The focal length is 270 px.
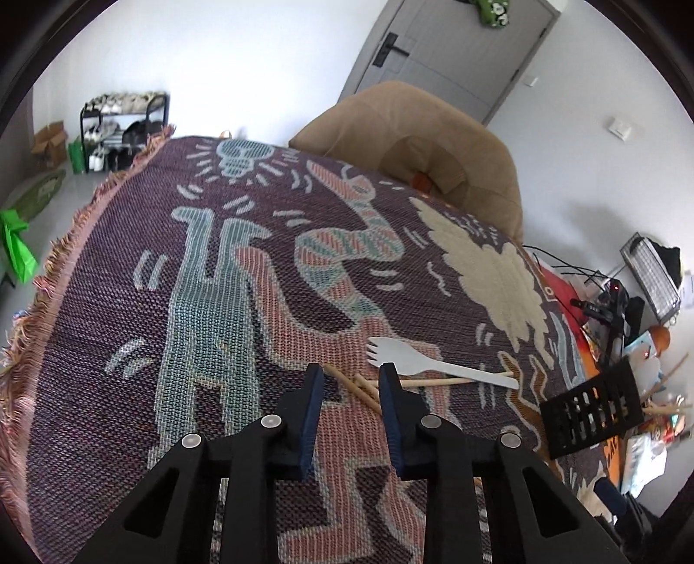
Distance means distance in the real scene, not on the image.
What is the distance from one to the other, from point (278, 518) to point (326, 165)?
1.275 feet

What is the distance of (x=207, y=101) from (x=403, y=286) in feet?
5.35

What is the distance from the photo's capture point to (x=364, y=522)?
0.392 ft

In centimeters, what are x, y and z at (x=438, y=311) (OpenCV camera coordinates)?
(8.7, 0.9, 24.9)

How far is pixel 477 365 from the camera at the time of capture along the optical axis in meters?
0.23

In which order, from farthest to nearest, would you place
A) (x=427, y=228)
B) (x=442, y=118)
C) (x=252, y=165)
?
(x=442, y=118)
(x=427, y=228)
(x=252, y=165)

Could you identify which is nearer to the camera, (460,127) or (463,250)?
(463,250)

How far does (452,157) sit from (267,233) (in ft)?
1.64

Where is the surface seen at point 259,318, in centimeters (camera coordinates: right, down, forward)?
(-6.1, 1.1, 17.3)

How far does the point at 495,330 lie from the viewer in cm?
27.0

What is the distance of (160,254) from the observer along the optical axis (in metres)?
0.17

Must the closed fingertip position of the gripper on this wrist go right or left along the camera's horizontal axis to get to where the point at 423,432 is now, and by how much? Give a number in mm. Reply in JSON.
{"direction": "right", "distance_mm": 23}

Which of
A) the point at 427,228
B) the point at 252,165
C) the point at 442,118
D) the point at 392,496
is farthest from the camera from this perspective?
the point at 442,118

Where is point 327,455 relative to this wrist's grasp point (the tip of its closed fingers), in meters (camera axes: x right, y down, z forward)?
(-0.013, 0.056, 0.009)

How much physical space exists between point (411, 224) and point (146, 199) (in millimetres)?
306

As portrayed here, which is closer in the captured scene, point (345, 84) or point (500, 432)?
point (500, 432)

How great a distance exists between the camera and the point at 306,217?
0.26 m

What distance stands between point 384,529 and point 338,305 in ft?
0.54

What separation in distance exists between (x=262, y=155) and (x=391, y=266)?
221 millimetres

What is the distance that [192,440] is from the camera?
0.06 meters

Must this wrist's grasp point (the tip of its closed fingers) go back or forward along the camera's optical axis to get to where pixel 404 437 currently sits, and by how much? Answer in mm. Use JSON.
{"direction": "back", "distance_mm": 56}

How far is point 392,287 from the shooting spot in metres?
0.24

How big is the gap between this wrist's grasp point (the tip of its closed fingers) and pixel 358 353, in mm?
56

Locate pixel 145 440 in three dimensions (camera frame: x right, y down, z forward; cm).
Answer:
(-11.2, 7.7, 10.0)

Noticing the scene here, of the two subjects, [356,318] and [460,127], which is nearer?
[356,318]

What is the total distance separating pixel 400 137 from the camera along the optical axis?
0.49 m

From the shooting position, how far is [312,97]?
113.8cm
